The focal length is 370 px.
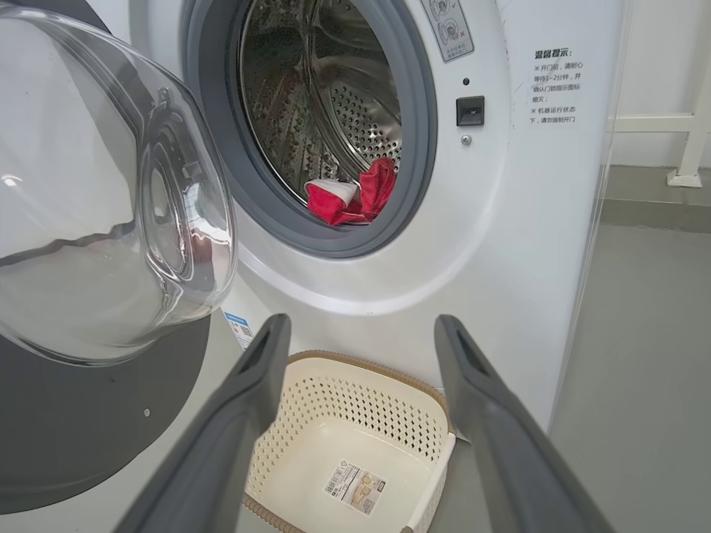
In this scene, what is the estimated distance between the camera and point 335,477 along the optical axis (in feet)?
1.71

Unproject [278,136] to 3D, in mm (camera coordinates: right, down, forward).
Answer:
(-121, -204, 570)

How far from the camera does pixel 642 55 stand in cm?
84.9

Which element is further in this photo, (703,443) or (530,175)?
(703,443)

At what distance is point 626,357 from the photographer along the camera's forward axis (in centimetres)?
60.4

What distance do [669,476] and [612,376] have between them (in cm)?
16.2

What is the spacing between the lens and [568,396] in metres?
0.56

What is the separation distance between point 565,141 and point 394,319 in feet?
0.89

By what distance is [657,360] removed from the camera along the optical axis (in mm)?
589

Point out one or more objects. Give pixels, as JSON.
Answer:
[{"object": "clear glass bowl", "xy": [48, 186]}]

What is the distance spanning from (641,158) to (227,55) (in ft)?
3.50

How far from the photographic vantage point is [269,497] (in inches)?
20.09

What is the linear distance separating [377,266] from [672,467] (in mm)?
456

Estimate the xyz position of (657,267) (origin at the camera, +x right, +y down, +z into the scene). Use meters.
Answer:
(0.649, 0.003, 0.774)

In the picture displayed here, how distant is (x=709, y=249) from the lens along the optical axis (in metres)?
0.79

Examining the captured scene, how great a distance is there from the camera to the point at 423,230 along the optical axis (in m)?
0.38

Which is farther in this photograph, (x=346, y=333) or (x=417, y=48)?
(x=346, y=333)

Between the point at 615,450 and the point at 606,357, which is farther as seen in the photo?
the point at 606,357
